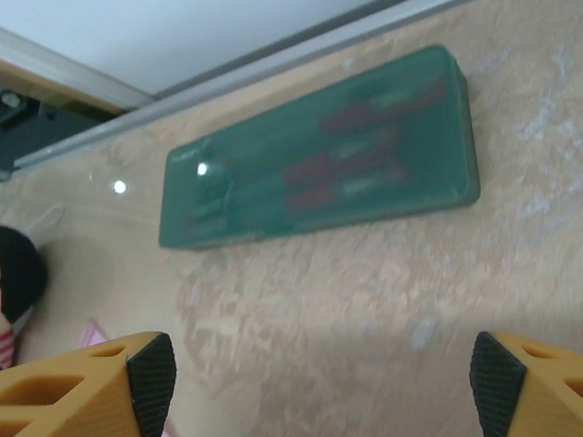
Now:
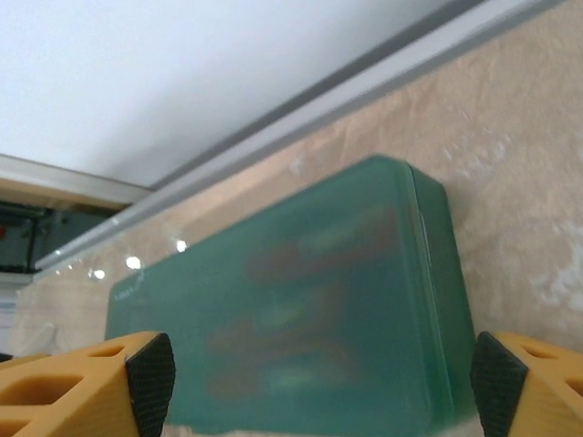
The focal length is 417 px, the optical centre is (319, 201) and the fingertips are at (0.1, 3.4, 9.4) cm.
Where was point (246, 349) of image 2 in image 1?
[323, 173]
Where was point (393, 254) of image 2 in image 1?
[443, 102]
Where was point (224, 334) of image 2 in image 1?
[303, 166]
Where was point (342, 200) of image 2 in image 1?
[408, 73]
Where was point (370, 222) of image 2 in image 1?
[428, 85]
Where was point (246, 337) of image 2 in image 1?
[323, 165]
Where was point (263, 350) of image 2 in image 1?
[338, 171]
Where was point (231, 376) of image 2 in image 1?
[309, 192]
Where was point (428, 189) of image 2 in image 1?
[459, 74]
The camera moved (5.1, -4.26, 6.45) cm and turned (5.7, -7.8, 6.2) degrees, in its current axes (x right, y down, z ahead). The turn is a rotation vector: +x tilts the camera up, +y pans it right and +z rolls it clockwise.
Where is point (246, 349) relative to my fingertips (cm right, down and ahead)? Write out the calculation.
In image 1: (323, 173)
Lens distortion: small
With the camera's turn undone = (323, 173) rotated by (-5.7, 7.8, -6.2) degrees = (379, 211)
Parallax in y = 211 - 349 = -138 px
Pixels from centre = 211 - 201 = 10 px
Depth = (focal length × move down - pixels from centre × move ahead) / parallax = (417 × (-4.26) - 10 × 6.45) / (-138) = (-1776.42 - 64.5) / (-138) = -1840.92 / (-138) = 13.3 cm
Right of the camera = (x - centre x) × depth / focal length = (246 - 319) × 13.3 / 417 = -2.3 cm
Down from the camera = (y - centre y) × depth / focal length = (349 - 201) × 13.3 / 417 = 4.7 cm
From the fingertips = (right, down, depth) - fingertips = (-2.3, 4.7, 13.3) - (0.1, 3.4, 9.4) = (-2.4, 1.3, 3.9) cm
Between the fingers? no
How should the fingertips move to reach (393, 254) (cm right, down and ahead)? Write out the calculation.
In image 1: (443, 102)
Lens distortion: small
With the camera's turn undone = (443, 102) rotated by (-5.7, 7.8, -6.2) degrees = (495, 125)
Parallax in y = 125 - 254 = -129 px
Pixels from centre = 125 - 201 = -76 px
Depth = (focal length × move down - pixels from centre × move ahead) / parallax = (417 × (-4.26) - (-76) × 6.45) / (-129) = (-1776.42 - (-490.2)) / (-129) = -1286.22 / (-129) = 10.0 cm
Right of the camera = (x - centre x) × depth / focal length = (393 - 319) × 10.0 / 417 = 1.8 cm
Down from the camera = (y - centre y) × depth / focal length = (254 - 201) × 10.0 / 417 = 1.3 cm
From the fingertips = (right, down, depth) - fingertips = (1.8, 1.3, 10.0) - (0.1, 3.4, 9.4) = (1.7, -2.1, 0.6) cm
Between the fingers? no
